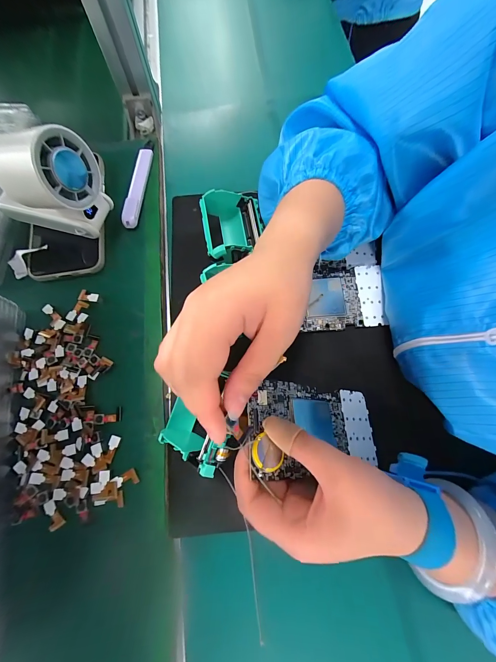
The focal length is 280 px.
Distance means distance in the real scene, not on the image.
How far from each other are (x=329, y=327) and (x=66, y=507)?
10.91 inches

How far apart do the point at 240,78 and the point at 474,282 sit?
33.26 inches

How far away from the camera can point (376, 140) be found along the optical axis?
21.1 cm

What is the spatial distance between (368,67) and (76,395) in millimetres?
378

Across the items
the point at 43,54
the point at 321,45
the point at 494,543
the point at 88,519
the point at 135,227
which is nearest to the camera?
the point at 494,543

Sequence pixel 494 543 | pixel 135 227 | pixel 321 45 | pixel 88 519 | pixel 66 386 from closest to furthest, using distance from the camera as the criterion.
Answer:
pixel 494 543
pixel 88 519
pixel 66 386
pixel 135 227
pixel 321 45

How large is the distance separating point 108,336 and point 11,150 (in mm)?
171

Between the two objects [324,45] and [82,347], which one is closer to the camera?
[82,347]

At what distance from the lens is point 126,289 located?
28.4cm

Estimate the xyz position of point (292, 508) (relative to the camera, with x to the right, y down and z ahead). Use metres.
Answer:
(0.027, 0.107, 0.166)

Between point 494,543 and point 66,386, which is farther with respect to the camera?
point 66,386

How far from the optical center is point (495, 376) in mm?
170

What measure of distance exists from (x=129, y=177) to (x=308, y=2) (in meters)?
0.634

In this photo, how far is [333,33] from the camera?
67.3 cm

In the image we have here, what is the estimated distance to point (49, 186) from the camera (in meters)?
0.221

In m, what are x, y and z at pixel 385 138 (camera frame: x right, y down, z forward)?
(0.102, -0.142, 0.203)

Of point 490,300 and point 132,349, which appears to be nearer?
point 490,300

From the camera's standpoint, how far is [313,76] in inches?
29.97

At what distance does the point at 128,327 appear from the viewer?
0.890 feet

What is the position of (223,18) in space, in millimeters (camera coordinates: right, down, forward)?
(-50, -645, 569)

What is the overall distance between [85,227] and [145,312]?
10.2cm

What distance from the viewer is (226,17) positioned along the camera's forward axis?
57.0cm

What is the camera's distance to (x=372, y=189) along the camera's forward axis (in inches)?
8.95
